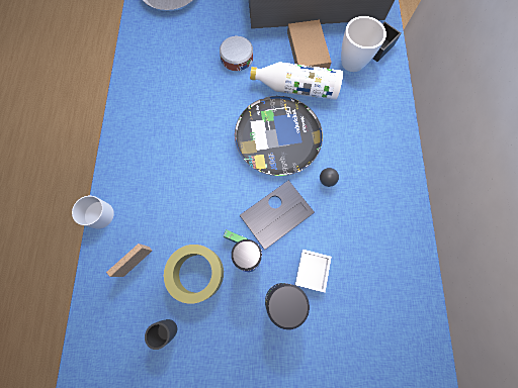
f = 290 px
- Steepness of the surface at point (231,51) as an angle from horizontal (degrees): 0°
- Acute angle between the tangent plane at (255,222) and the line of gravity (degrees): 90°
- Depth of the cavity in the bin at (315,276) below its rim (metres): 0.018m
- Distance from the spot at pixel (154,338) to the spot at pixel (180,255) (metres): 0.161m
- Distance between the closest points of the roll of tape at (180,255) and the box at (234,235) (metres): 0.037m
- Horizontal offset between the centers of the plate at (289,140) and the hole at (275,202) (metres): 0.163m
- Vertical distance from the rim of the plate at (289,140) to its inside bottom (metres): 0.013m
